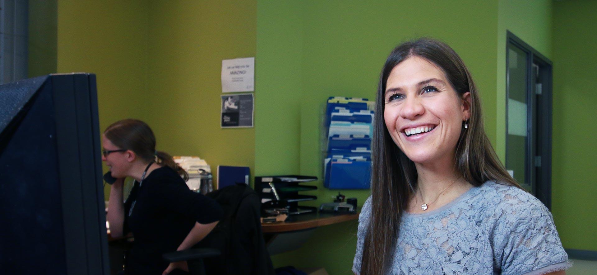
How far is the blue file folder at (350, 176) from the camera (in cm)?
375.6
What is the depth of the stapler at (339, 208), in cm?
350.6
